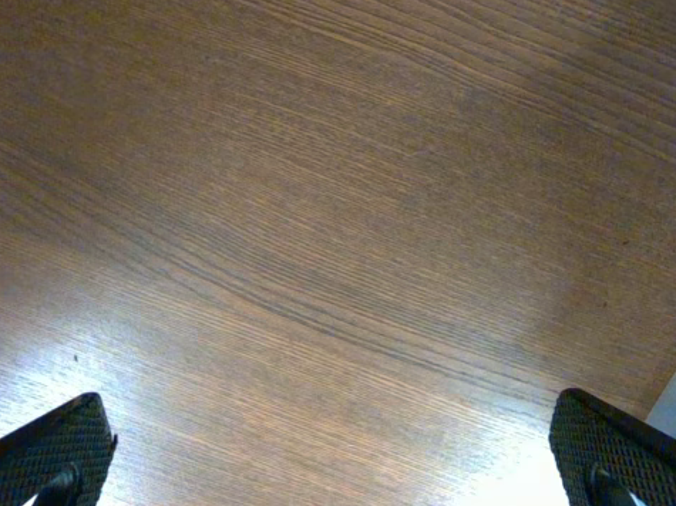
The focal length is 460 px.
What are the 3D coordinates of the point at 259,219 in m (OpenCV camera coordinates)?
(-0.046, -0.020, 0.271)

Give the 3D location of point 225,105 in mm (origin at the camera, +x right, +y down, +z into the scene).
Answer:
(-63, -82, 258)

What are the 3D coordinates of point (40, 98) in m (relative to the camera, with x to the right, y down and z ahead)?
(-0.173, -0.090, 0.265)

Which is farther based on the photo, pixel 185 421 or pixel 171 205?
pixel 185 421

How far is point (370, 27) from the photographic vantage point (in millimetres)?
243

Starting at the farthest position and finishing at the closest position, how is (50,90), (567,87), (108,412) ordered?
(108,412)
(50,90)
(567,87)

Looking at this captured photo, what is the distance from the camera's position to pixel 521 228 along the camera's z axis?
0.261 metres

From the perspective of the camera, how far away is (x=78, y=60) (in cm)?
25.9

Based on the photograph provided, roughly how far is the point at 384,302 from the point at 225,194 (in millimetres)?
113

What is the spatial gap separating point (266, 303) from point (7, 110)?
0.190 metres

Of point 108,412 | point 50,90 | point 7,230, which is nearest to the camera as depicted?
point 50,90

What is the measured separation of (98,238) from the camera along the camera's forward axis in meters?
0.281

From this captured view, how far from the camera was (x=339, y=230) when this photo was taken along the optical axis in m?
0.269

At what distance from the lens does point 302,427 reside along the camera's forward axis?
30.0 cm

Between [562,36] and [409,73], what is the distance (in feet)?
0.264

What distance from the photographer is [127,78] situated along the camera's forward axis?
0.259 metres

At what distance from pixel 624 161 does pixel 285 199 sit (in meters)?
0.187

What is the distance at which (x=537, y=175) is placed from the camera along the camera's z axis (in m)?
0.254

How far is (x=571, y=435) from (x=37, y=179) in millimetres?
304

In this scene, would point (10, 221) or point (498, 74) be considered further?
point (10, 221)

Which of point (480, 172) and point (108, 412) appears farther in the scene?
point (108, 412)

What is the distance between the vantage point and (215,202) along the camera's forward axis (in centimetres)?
27.1

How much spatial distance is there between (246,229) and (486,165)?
14.1 cm
